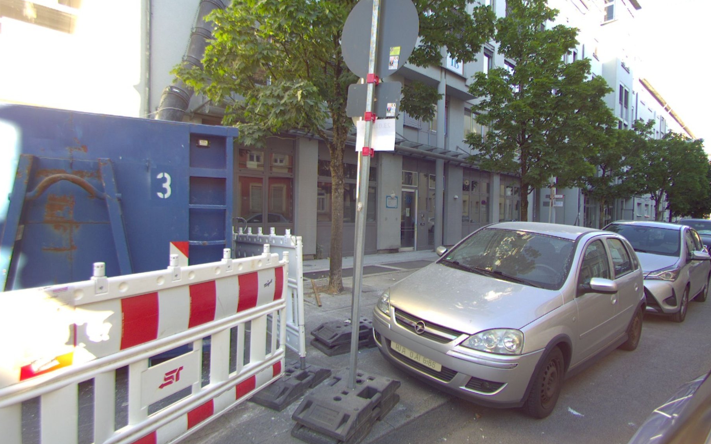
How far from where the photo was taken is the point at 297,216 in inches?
437

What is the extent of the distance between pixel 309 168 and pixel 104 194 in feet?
27.9

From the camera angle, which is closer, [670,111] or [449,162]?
[449,162]

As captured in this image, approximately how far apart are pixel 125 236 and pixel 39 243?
57cm

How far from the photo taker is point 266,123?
18.6 feet

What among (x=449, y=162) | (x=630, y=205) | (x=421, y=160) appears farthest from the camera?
(x=630, y=205)

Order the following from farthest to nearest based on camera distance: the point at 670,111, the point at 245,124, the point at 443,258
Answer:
the point at 670,111 → the point at 245,124 → the point at 443,258

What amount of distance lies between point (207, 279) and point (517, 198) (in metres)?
17.5

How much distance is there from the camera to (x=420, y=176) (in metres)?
18.1

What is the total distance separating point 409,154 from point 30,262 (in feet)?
40.9

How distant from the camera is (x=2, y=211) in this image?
2.68 metres

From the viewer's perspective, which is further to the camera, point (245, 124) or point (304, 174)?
point (304, 174)

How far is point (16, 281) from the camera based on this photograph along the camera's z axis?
2.74 metres

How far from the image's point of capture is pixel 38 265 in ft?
9.25

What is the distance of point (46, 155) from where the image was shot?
2.80 m

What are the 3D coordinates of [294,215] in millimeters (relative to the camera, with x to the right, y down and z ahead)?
(-1737, -179, 11140)

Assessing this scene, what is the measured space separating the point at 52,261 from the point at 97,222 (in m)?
0.40

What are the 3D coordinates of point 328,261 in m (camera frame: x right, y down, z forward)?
(-0.75, 1.07, 10.80)

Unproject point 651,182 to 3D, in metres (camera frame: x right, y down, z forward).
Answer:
(18.72, -2.40, 24.62)

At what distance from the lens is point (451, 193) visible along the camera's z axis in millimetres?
16180

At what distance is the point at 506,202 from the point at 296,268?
13.9m

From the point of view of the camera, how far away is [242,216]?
32.8 feet

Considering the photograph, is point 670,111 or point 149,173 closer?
point 149,173
